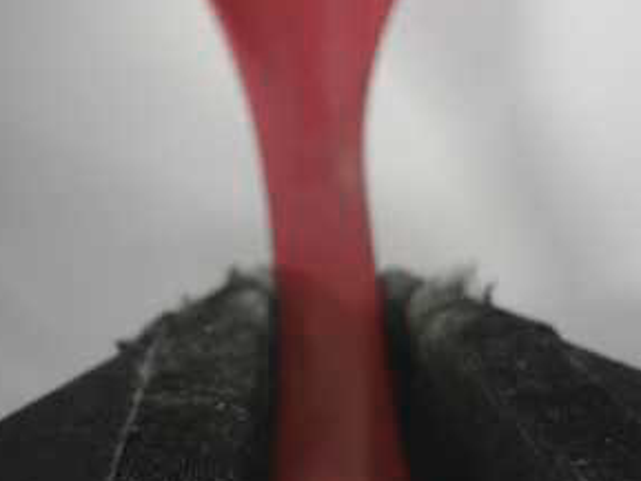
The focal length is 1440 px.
Query: What's the depth of the spoon located at (304, 29) in this frame? Tell me briefly.
Result: Maybe 16.1 cm.
Query: how far away is the surface at (72, 355) from the camera in this shot
Tell me briefly.
Result: Maybe 22.3 cm.
Query: What's the range from the camera to the surface at (358, 433)? Tell me briefly.
Result: Close to 14.3 cm.
Query: Compute the norm of the vector from the spoon located at (304, 29) to the surface at (464, 14). Tell me briefly.
Result: My estimate is 9.2 cm.
Query: The surface at (67, 149) is how far from the surface at (282, 78)? Tell me briefly.
Result: Best guess: 9.0 cm.
Query: How far into the scene is the surface at (340, 47), counting from the camera? Tell me briefly.
Result: The surface at (340, 47) sits about 16.1 cm away.
